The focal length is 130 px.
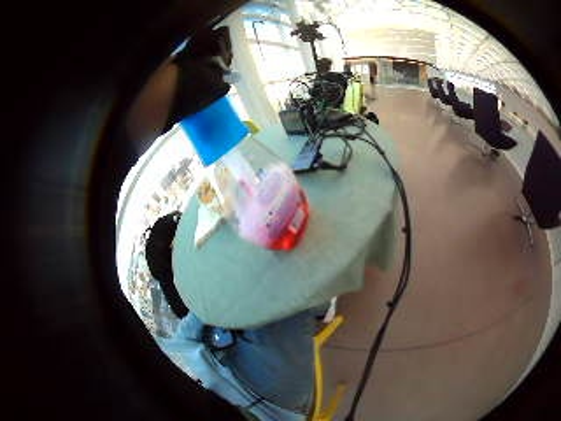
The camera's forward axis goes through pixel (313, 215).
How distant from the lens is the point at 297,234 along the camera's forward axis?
0.180 meters

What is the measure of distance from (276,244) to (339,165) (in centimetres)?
18.7

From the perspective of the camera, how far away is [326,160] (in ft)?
0.990

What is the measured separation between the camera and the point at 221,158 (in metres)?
0.096

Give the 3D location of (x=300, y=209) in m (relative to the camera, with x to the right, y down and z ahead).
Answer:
(-0.017, -0.007, 0.172)

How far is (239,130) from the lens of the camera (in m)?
0.094

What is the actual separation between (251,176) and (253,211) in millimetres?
35

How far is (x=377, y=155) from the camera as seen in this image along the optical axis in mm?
269

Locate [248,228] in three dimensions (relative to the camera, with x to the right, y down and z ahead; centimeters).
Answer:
(-7.2, 1.5, 13.5)

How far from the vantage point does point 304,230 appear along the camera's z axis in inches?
7.68

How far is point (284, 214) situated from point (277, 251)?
0.248 ft

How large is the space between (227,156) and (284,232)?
4.17 inches

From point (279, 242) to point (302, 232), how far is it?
0.124 feet

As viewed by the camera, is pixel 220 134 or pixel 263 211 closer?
pixel 220 134

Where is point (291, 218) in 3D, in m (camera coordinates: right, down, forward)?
(-0.027, 0.004, 0.161)

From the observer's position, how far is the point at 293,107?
0.368 metres

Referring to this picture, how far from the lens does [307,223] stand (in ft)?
0.681

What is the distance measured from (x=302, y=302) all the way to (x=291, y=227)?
9.7 centimetres

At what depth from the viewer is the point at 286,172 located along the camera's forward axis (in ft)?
0.464
